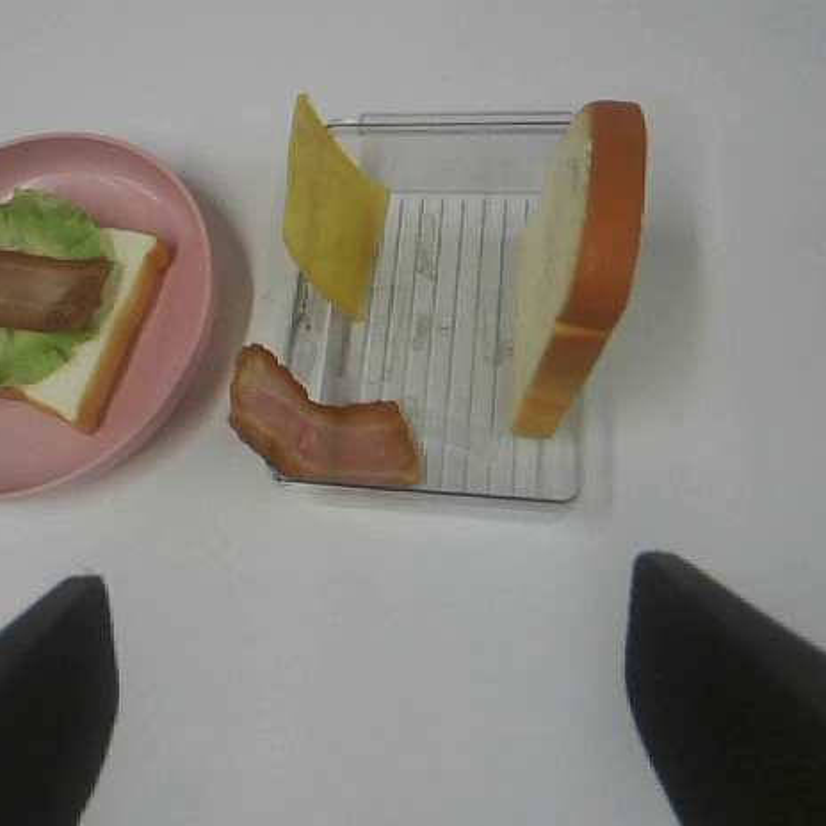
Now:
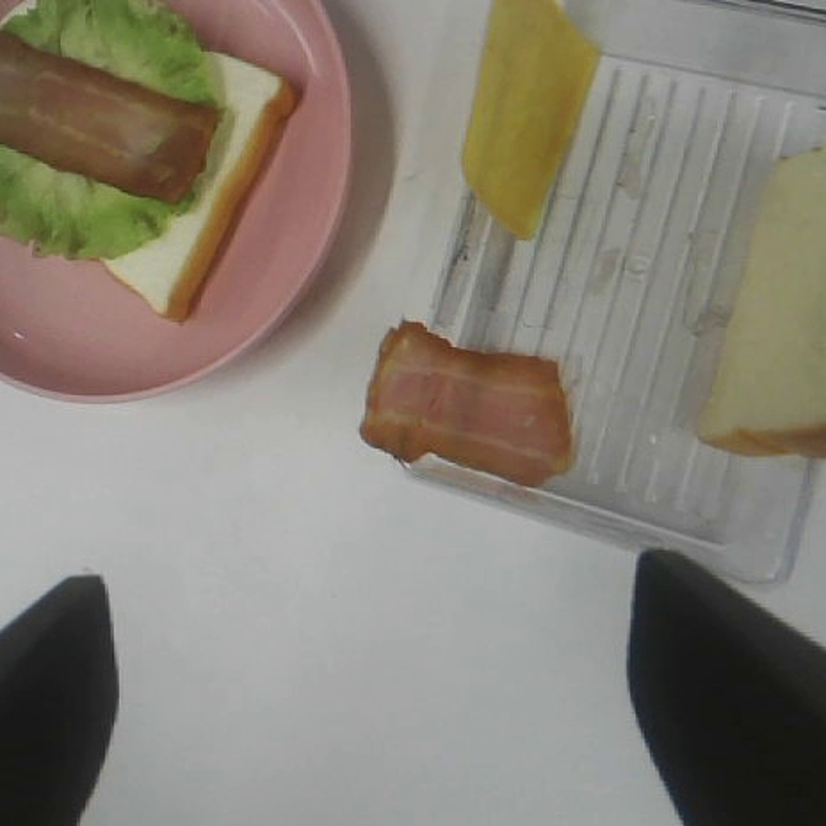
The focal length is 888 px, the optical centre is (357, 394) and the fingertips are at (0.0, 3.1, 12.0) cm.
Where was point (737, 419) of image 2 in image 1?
[521, 391]
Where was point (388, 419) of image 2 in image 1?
[254, 422]
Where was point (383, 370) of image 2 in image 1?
[240, 379]
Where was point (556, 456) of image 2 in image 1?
[407, 470]
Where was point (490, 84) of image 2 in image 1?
[300, 197]
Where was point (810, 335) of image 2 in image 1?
[539, 300]
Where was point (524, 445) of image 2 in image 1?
[382, 470]
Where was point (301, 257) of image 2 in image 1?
[182, 355]
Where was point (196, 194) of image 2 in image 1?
[96, 326]
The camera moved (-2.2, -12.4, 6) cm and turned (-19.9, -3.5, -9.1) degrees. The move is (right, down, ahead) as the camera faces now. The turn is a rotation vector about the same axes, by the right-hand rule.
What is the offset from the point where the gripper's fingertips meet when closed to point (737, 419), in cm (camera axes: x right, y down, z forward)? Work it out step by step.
Match in image 1: (521, 391)
Lens distortion: small
Without the rotation = (521, 391) rotated by (19.9, 3.5, 9.1) degrees = (614, 102)
Disparity in y = 102 - 419 = -317 px
Pixels from centre = 102 - 394 = -292 px
Depth = (focal length * move down - pixels from centre * move ahead) / disparity = (888 * (-12.4) - (-292) * 6) / (-317) = (-11011.2 - (-1752)) / (-317) = -9259.2 / (-317) = 29.2 cm
Right of the camera = (x - centre x) * depth / focal length = (737 - 357) * 29.2 / 888 = 12.5 cm
Down from the camera = (y - centre y) * depth / focal length = (419 - 394) * 29.2 / 888 = 0.8 cm
Offset = (right, down, depth) - fingertips = (12.5, 0.8, 29.2) - (0.0, 3.1, 12.0) = (12.5, -2.3, 17.2) cm
Between the fingers? no
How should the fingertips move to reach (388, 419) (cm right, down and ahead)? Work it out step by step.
Match in image 1: (254, 422)
Lens distortion: small
Without the rotation = (254, 422) rotated by (19.9, 3.5, 9.1) degrees = (327, 92)
Disparity in y = 92 - 419 = -327 px
Pixels from centre = 92 - 394 = -302 px
Depth = (focal length * move down - pixels from centre * move ahead) / disparity = (888 * (-12.4) - (-302) * 6) / (-327) = (-11011.2 - (-1812)) / (-327) = -9199.2 / (-327) = 28.1 cm
Right of the camera = (x - centre x) * depth / focal length = (388 - 357) * 28.1 / 888 = 1.0 cm
Down from the camera = (y - centre y) * depth / focal length = (419 - 394) * 28.1 / 888 = 0.8 cm
Offset = (right, down, depth) - fingertips = (1.0, 0.8, 28.1) - (0.0, 3.1, 12.0) = (1.0, -2.3, 16.1) cm
Between the fingers? no
